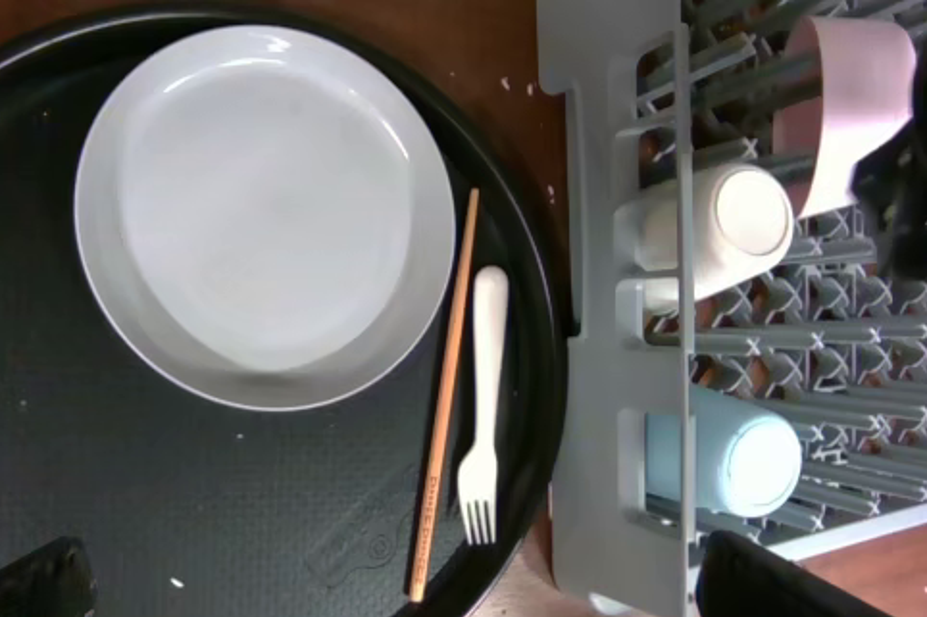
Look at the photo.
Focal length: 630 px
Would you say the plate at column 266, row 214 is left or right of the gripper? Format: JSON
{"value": "left"}

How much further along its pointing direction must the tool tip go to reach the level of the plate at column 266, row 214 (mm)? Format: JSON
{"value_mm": 247}

